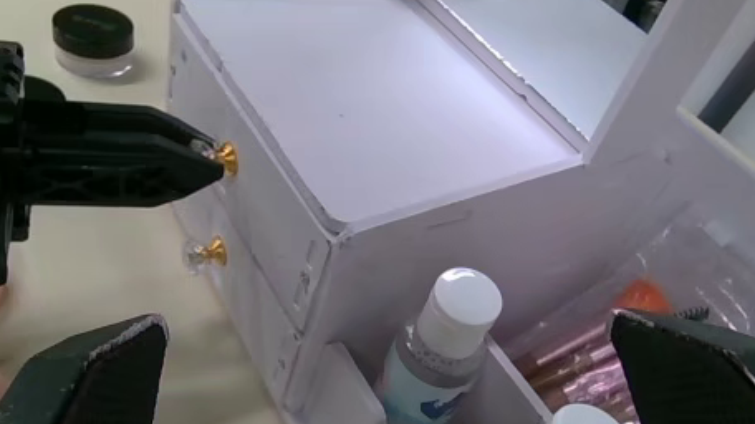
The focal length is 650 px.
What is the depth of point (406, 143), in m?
0.251
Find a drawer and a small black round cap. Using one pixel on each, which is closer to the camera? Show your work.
Drawer: pixel (277, 226), depth: about 24.4 cm
Small black round cap: pixel (86, 30), depth: about 42.9 cm
Comparison: 24.4 < 42.9
Closer to the camera: drawer
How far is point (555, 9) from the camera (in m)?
0.366
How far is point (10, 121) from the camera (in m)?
0.208
